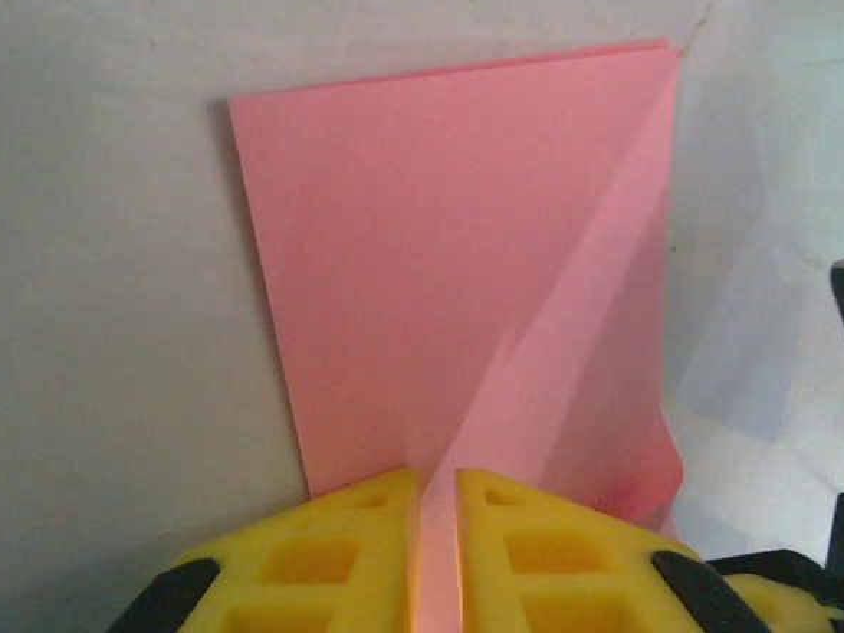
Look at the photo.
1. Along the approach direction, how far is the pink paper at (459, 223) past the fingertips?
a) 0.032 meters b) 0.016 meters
b)
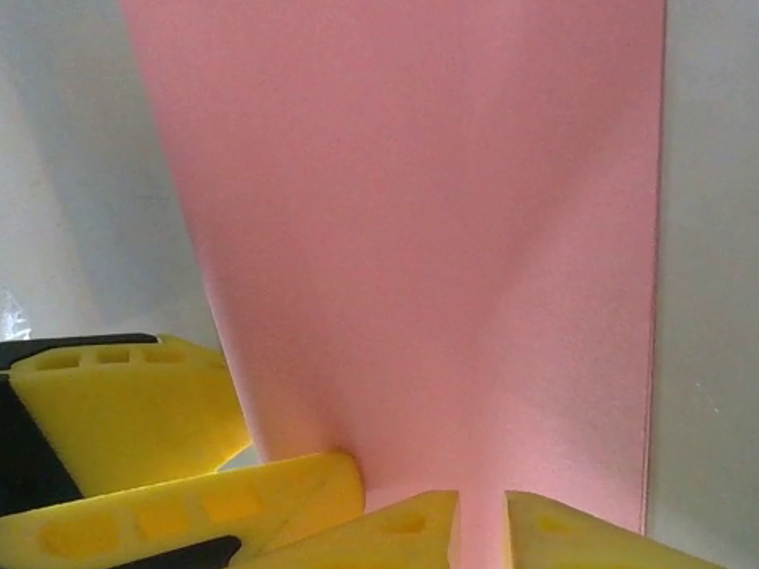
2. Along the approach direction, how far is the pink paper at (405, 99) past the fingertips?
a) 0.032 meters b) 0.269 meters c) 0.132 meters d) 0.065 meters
a)
